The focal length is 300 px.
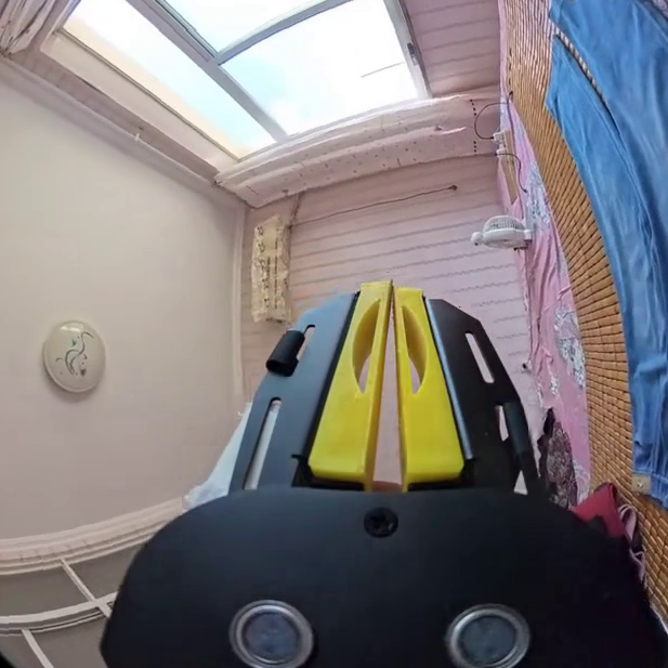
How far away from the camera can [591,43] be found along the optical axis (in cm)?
28.6

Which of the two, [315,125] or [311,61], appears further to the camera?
[315,125]

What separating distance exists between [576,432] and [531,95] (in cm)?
153.7

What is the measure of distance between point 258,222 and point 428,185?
2.06m

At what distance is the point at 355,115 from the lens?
2288 mm

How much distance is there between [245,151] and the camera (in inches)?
117.30

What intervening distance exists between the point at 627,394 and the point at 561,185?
78.7 centimetres

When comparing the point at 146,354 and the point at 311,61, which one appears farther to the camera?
the point at 146,354

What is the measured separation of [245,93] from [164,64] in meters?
0.80

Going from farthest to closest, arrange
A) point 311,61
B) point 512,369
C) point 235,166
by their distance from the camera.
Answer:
point 235,166 > point 512,369 > point 311,61

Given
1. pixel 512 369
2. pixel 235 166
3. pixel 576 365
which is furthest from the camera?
pixel 235 166

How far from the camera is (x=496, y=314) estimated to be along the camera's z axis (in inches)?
92.78

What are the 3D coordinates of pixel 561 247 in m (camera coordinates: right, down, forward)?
(0.944, -0.339, 0.999)

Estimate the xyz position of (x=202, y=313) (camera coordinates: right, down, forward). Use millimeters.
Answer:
(-1386, -179, 3108)

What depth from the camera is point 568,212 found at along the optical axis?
82.9 cm

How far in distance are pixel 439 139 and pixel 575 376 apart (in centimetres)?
219.3

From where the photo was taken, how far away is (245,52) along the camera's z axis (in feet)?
5.42

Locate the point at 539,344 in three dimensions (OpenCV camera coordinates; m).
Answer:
(1.381, 0.118, 1.767)

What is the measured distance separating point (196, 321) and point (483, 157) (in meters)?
3.32

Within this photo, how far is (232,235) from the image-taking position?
3.46 meters

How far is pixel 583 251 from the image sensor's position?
0.78 meters

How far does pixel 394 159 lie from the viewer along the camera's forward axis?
2.56 metres

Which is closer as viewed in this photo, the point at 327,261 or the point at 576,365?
the point at 576,365
